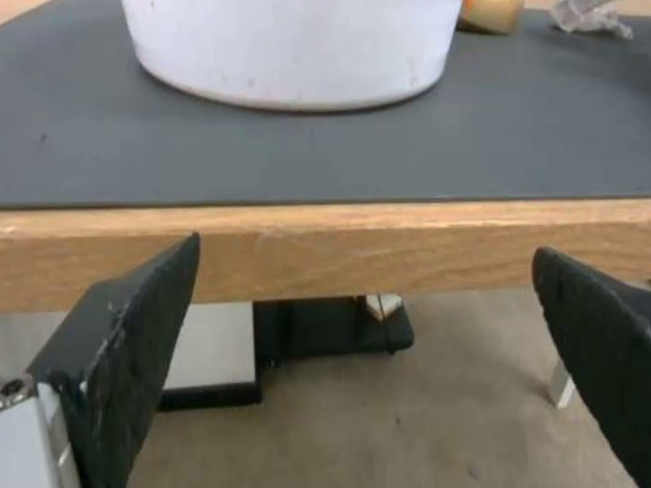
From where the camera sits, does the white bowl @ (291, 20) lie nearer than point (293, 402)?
Yes.
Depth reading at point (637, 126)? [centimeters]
23.7 cm.
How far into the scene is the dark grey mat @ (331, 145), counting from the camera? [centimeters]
19.6 cm.
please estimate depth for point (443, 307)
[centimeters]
141.2 cm.
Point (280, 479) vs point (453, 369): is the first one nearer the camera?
Yes.
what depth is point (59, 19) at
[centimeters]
33.5 cm.
